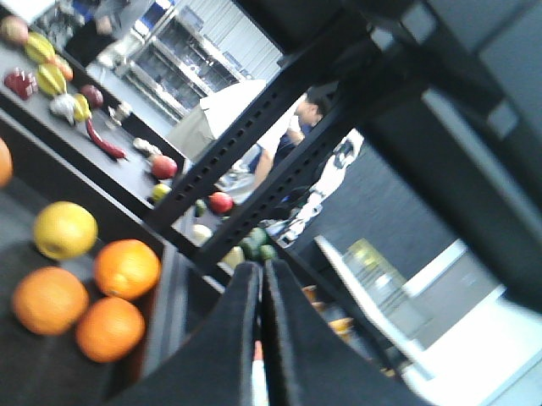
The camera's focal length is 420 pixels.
Along the camera's viewing axis, the spot at (110, 386) is 50.7 centimeters out.
Measured from the camera, the spot at (190, 340) is 7.8 centimeters away.
The Euclidean distance from the spot at (28, 305) to the spot at (110, 386) measures 13.8 centimeters.
In this image, the depth of the spot at (283, 99) is roughly 80.1 centimeters.
The spot at (28, 305) lies at roughly 46.7 centimeters from the camera.
Of the spot at (87, 200) and the spot at (262, 24), the more distant from the viewpoint is the spot at (262, 24).
The spot at (193, 277) appears at a camera distance of 82.7 centimeters.
distance from the spot at (283, 99) to the spot at (87, 200) is roughly 40.8 centimeters
